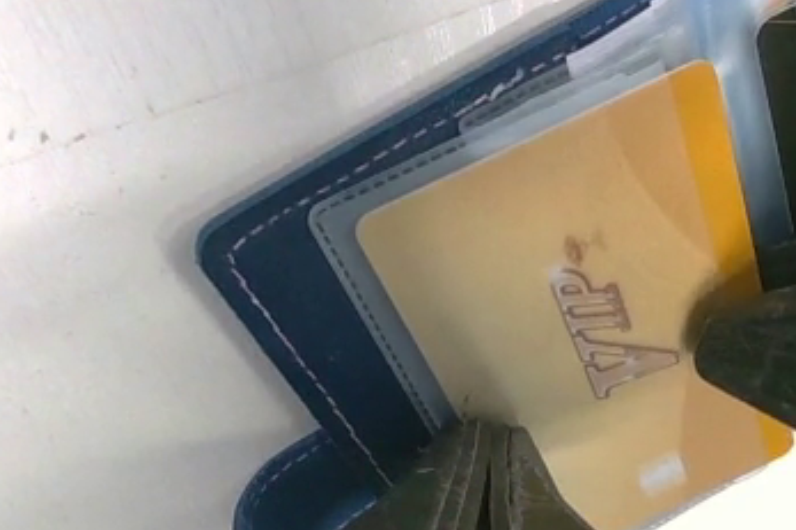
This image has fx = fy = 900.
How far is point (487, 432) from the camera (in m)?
0.13
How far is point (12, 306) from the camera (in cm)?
11.4
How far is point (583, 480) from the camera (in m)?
0.17
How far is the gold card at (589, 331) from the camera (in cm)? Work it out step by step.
Real size ≈ 5.4 cm
Edge pixels: (449, 396), (753, 256)
Size in pixels = √((753 - 449)² + (396 - 256)²) = 335 px
Depth = focal length · real size / size in pixels = 900 · 5.4 / 335 = 14.5 cm
